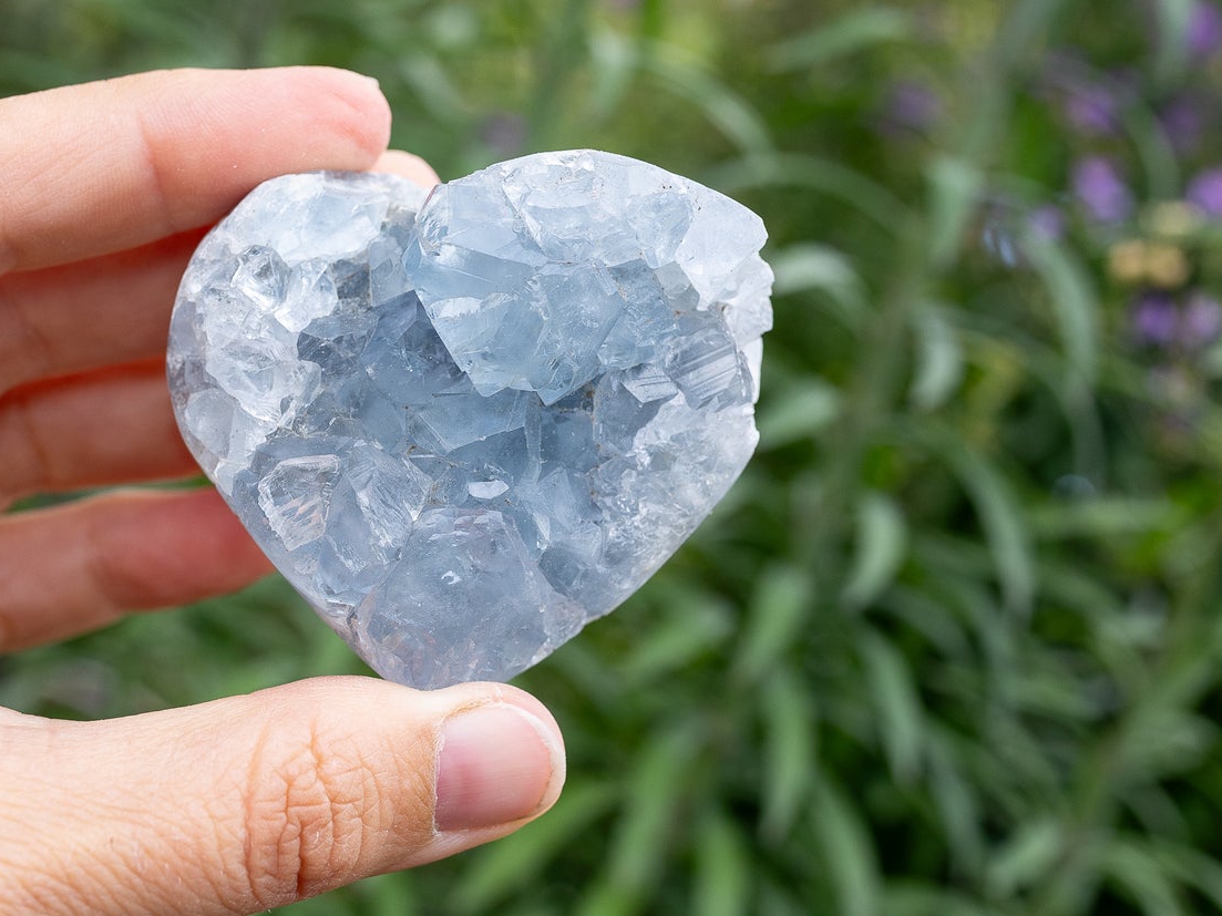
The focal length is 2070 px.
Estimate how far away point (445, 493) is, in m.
0.254
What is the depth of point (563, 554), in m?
0.257
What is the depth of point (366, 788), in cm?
22.3
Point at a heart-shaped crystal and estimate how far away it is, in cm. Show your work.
Position in the image: (472, 392)
Edge pixels: (190, 445), (760, 335)
Apparent span = √((760 − 190)² + (445 − 335)²) = 581 px
Actual span ≈ 7.2 cm
Distance from the camera = focal length × actual span ÷ apparent span = 2070 × 7.2 ÷ 581 = 25.7 cm
